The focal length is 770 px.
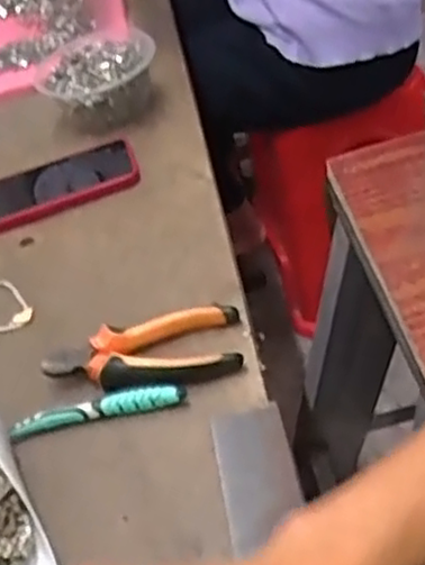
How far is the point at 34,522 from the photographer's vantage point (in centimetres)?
50.0

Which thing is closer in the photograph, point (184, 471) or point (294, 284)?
point (184, 471)

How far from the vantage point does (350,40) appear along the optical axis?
113.4 centimetres

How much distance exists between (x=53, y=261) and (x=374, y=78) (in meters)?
0.69

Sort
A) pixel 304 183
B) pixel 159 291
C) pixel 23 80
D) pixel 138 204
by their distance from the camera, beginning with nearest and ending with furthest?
1. pixel 159 291
2. pixel 138 204
3. pixel 23 80
4. pixel 304 183

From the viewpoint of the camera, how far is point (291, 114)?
1233mm

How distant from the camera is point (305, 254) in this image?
1456 millimetres

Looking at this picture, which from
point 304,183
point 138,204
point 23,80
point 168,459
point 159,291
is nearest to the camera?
point 168,459

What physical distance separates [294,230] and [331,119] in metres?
0.29

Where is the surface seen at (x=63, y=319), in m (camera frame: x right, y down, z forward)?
(-0.126, 0.031, 0.664)

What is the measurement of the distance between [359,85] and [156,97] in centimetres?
43.1

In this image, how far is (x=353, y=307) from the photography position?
95.0 cm

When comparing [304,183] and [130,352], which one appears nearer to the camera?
[130,352]

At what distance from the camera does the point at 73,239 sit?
0.74 metres

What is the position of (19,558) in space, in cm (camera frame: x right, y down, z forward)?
(-12.0, 17.3, 49.7)

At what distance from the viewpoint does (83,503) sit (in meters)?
0.53

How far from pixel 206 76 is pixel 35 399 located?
0.80 m

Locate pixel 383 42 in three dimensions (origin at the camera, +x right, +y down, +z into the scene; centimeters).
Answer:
(26.0, -36.5, 113.9)

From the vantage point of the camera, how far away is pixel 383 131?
4.133 ft

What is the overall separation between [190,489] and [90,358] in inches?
5.31

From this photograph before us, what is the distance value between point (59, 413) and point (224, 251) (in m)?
0.20

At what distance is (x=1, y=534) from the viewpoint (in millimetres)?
495

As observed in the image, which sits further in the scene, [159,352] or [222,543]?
[159,352]
